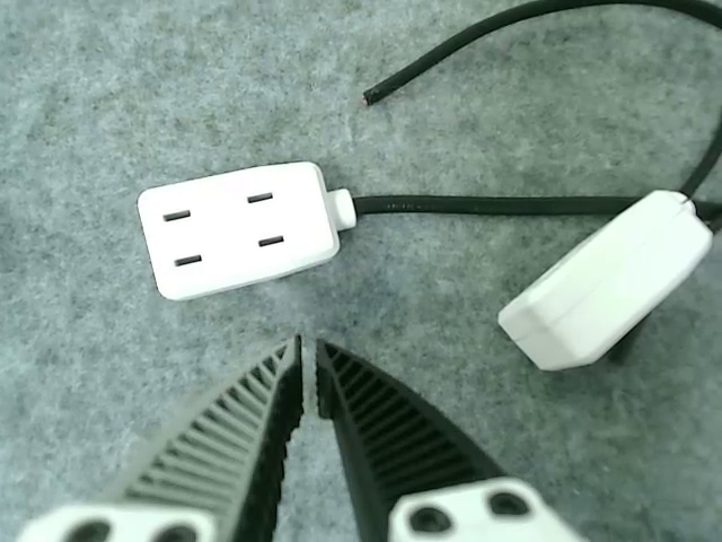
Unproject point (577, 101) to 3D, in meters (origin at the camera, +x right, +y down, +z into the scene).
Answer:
(0.066, -0.051, 0.155)

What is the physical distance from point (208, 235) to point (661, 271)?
112 mm

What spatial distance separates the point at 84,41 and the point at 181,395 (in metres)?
0.118

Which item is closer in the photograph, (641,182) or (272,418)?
(272,418)

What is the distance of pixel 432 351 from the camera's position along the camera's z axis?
15.0 centimetres

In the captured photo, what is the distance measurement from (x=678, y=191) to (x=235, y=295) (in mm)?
135

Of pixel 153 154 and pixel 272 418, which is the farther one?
pixel 153 154

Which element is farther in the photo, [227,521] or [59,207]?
[59,207]

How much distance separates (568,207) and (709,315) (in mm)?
51

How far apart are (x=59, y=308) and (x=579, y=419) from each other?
0.521 ft

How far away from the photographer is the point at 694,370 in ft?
0.479

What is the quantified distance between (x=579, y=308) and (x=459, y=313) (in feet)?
0.125

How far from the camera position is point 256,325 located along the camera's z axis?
0.154 meters

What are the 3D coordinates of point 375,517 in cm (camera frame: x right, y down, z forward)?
(0.2, 3.8, 7.8)

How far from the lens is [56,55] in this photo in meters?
0.165

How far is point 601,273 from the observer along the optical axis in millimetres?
121

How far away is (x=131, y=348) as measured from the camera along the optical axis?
0.156m

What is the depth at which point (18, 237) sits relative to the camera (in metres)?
0.161

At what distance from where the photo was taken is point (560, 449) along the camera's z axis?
14.5cm

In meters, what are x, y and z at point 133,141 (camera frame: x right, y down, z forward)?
(-0.071, -0.041, 0.161)

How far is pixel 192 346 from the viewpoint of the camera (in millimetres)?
154

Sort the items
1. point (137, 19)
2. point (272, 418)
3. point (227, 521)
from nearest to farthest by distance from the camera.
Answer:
point (227, 521) < point (272, 418) < point (137, 19)

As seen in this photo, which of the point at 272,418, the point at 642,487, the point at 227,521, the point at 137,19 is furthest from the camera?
the point at 137,19
